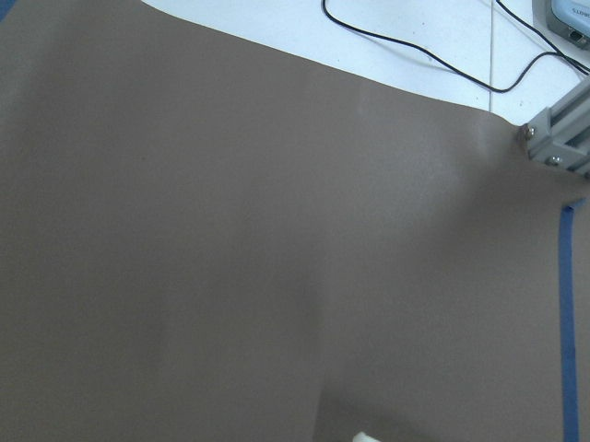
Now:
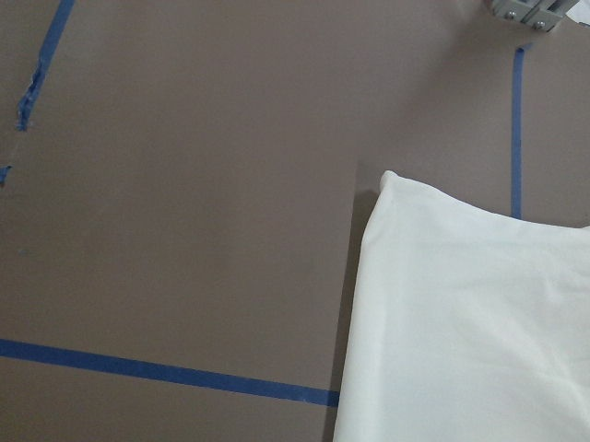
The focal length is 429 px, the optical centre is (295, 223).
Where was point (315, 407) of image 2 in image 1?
out of view
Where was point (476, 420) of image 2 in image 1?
out of view
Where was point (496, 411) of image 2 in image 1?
out of view
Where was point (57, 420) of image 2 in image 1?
out of view
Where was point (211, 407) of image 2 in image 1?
out of view
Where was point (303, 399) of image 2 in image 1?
out of view
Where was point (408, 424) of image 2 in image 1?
out of view
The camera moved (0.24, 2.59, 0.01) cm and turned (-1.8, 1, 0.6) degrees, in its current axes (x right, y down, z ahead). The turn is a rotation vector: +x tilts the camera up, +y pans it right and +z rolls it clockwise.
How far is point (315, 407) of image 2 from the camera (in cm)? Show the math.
In image 1: out of view, so can't triangulate
Depth by eye ≈ 29.4 cm
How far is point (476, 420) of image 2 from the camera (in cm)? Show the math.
In image 1: out of view, so can't triangulate
Depth by eye ≈ 31.5 cm
